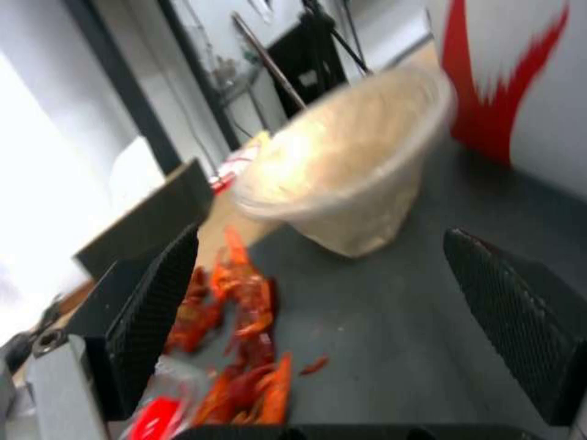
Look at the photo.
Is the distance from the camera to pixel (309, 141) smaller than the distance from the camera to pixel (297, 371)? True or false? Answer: false
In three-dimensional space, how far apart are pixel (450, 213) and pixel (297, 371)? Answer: 132 millimetres
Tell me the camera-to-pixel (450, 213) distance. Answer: 206 millimetres
